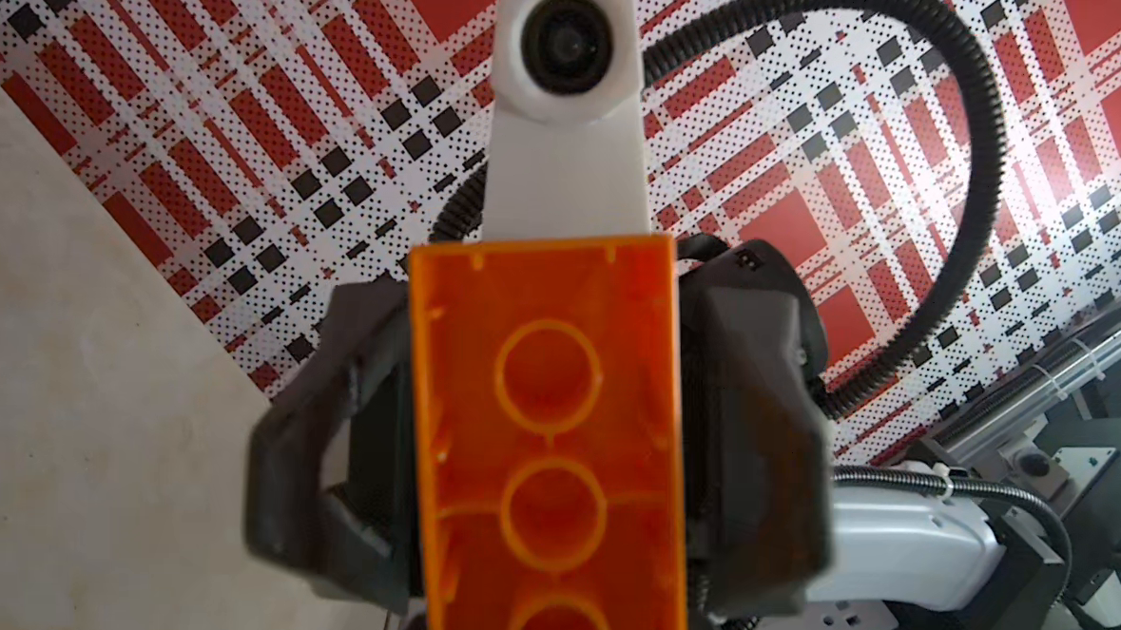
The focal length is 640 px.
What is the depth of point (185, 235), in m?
0.581
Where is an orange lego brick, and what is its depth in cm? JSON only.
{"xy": [541, 322], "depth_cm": 8.1}
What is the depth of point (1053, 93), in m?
0.656
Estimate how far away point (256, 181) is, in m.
0.581
